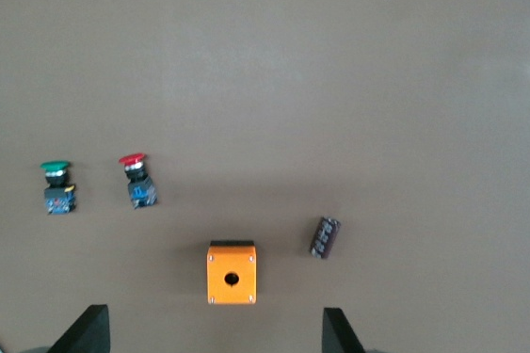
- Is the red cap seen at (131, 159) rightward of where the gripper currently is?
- No
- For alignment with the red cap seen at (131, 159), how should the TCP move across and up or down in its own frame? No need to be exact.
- 0.15 metres to the left, then 0.05 metres up
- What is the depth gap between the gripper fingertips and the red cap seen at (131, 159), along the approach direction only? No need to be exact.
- 0.38 metres
